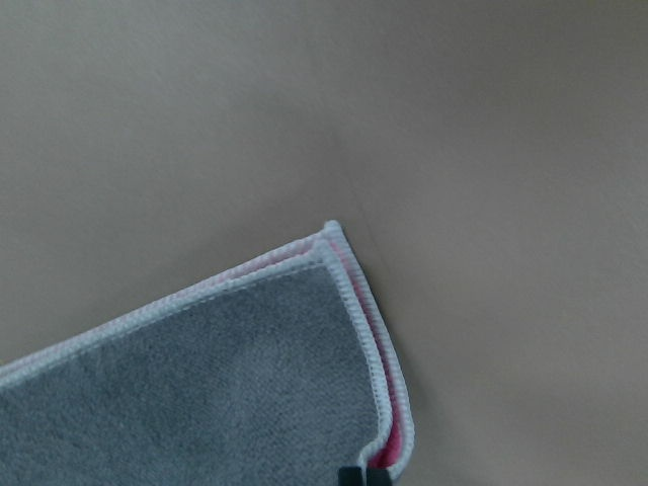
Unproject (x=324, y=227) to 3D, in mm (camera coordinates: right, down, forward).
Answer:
(0, -6, 193)

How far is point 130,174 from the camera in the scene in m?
0.199

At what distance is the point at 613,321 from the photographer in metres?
0.189

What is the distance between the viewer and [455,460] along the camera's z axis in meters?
0.203

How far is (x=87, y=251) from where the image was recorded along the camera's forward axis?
0.674 ft

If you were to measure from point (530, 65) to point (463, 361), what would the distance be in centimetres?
12.1

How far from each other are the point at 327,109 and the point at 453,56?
0.052 metres

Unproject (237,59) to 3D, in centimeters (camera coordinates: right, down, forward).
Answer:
(-3.5, -7.3, 18.8)

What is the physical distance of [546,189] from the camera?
0.184 m

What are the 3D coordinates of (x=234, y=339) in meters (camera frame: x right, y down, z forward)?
(-0.037, 0.041, 0.194)

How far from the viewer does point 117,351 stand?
200 millimetres

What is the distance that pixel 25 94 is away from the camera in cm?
19.8

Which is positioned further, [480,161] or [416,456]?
[416,456]

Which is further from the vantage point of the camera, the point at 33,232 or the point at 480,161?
the point at 33,232

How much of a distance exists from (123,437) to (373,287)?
12.5 cm

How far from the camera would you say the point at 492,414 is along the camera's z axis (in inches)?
7.83

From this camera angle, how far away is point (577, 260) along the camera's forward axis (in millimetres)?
187

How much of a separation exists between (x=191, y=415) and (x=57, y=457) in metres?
0.066

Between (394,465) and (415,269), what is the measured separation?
75 millimetres

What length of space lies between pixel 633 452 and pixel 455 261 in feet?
0.365
